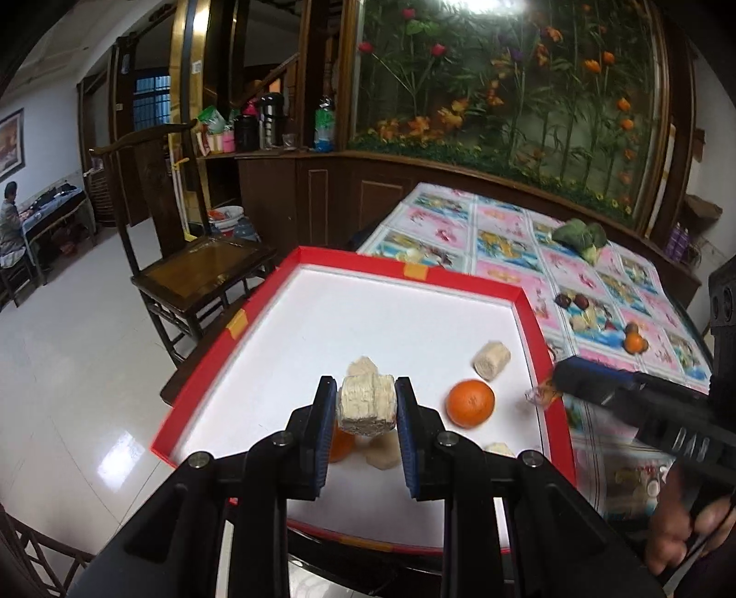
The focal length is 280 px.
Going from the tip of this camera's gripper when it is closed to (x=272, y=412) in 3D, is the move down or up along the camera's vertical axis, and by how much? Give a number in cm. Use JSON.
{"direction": "down", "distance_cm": 3.6}

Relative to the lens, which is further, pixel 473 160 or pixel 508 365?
pixel 473 160

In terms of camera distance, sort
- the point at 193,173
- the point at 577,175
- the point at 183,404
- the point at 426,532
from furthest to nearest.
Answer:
the point at 577,175 → the point at 193,173 → the point at 183,404 → the point at 426,532

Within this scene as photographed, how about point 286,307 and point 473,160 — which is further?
point 473,160

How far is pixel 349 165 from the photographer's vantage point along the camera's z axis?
4.509 ft

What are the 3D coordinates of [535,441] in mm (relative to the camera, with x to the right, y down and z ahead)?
(128, 98, 169)

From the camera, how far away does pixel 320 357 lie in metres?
0.224

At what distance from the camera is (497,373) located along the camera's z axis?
0.677ft

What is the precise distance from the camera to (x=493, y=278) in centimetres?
37.5

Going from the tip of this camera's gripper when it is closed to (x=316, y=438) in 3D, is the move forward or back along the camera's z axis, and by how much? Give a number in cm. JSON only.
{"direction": "back", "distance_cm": 5.2}

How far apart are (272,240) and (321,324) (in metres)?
1.558

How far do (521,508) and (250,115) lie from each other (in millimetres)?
1821

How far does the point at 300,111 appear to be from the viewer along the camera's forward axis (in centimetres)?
125.4

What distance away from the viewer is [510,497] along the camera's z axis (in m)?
0.062

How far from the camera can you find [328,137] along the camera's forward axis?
1.295m

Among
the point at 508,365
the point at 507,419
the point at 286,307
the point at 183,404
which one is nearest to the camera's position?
the point at 183,404

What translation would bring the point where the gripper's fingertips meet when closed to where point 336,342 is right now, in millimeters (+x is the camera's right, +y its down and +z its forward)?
(-24, -8, 108)

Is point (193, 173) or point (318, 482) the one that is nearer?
point (318, 482)

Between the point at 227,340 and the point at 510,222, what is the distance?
2.058 feet

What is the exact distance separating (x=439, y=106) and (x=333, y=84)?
0.612 m

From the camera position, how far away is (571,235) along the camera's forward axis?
496 millimetres

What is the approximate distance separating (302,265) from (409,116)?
1318mm

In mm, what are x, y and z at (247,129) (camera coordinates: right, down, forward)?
(-678, -1046, 1282)

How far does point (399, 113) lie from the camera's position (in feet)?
3.949

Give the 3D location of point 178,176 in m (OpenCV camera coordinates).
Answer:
(-1.225, -0.880, 1.408)

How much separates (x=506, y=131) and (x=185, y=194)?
2.024 meters

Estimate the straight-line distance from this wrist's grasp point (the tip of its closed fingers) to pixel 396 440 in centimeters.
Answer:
5.4
